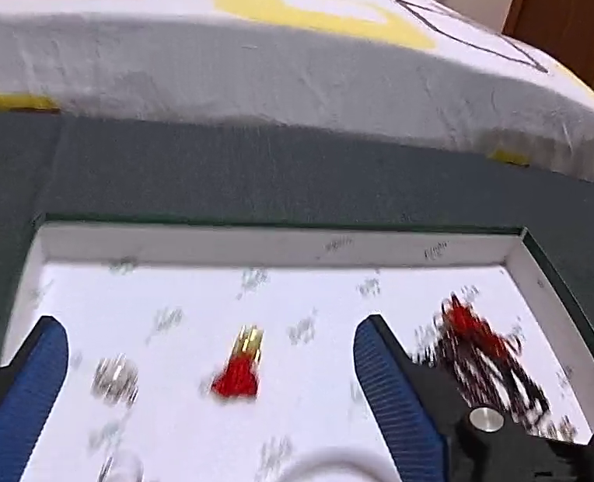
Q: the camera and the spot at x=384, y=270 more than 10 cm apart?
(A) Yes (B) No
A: (A)
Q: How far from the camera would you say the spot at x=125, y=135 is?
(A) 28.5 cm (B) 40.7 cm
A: (B)
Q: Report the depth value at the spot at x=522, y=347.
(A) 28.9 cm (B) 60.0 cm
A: (A)
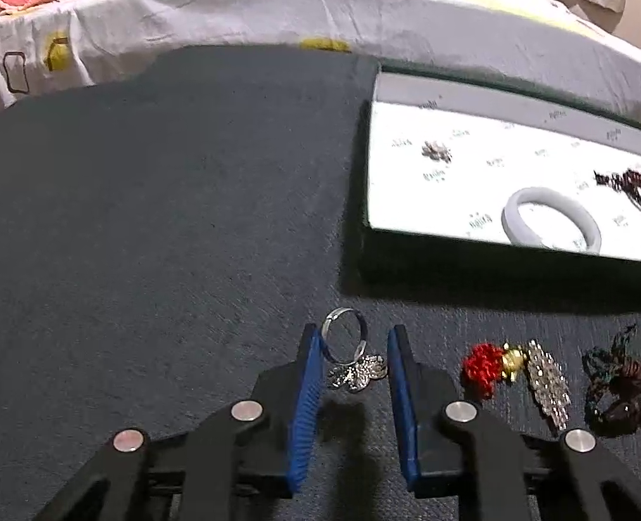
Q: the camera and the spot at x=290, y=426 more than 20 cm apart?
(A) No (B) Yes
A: (A)
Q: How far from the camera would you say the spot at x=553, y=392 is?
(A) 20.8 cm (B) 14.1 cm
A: (B)
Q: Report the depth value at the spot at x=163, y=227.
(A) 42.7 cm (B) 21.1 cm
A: (B)
